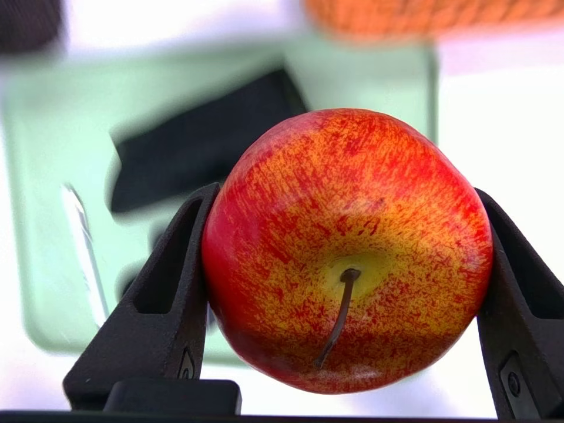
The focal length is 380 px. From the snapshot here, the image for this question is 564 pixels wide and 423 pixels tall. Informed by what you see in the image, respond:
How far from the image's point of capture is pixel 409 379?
299 mm

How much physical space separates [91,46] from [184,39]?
9.0cm

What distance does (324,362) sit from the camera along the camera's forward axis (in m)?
0.091

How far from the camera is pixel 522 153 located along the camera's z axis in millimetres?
265

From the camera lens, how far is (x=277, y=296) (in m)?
0.085

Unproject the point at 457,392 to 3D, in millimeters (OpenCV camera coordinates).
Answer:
(139, 142, 290)

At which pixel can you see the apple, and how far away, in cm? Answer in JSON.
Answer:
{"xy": [346, 247], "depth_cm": 8.0}

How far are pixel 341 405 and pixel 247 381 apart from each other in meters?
0.084

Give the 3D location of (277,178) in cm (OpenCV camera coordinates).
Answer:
(-0.1, -0.7, 8.1)

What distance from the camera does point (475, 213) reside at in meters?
0.085

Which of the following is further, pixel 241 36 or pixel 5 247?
pixel 5 247

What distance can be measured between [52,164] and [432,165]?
1.230 feet

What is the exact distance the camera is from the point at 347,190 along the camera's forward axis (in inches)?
3.05

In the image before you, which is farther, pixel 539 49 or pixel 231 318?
pixel 539 49

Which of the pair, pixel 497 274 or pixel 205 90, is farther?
pixel 205 90

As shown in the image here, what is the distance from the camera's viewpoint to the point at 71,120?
0.354 m

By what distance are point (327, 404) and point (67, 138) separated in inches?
12.99

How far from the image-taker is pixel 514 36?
10.27 inches
